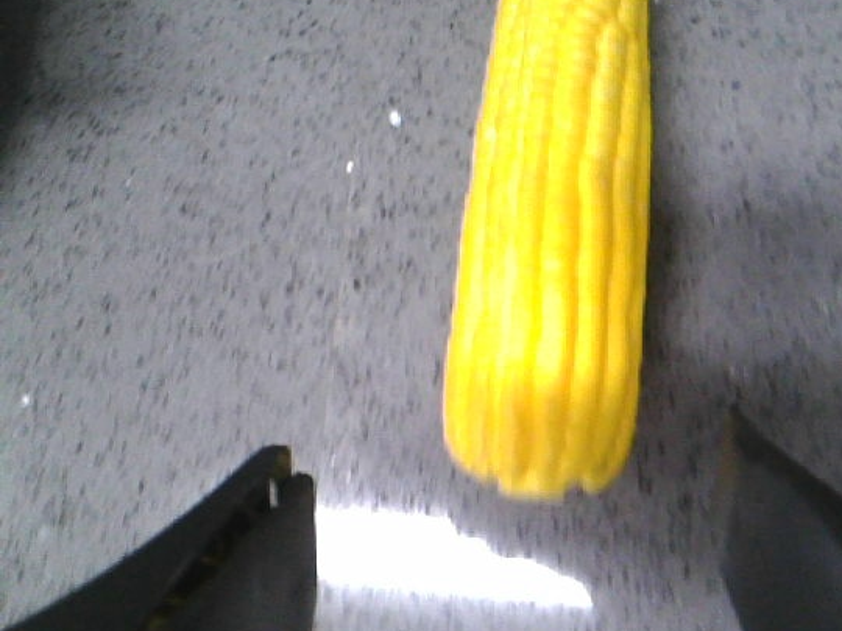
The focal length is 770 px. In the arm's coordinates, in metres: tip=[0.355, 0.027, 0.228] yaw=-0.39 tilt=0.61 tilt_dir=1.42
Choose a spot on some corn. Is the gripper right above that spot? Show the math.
Corn: at (541, 370)
Spot straight below the gripper: (561, 484)
Error right in the picture: about -0.004 m
Error up in the picture: about 0.028 m
Picture right, in the arm's axes = (cos(yaw), sin(yaw)) = (cos(-0.39), sin(-0.39)) = (0.925, -0.380)
Picture up, in the arm's axes = (-sin(yaw), cos(yaw)) = (0.380, 0.925)
Move = error right * picture right + error up * picture up = -0.004 * (0.925, -0.380) + 0.028 * (0.380, 0.925) = (0.007, 0.027) m
Target = tip + move = (0.355, 0.027) + (0.007, 0.027) = (0.362, 0.054) m
Length of the move = sqrt(0.007^2 + 0.027^2) = 0.028 m
Lined up (within 0.02 m)? 0.028 >= 0.02, so no
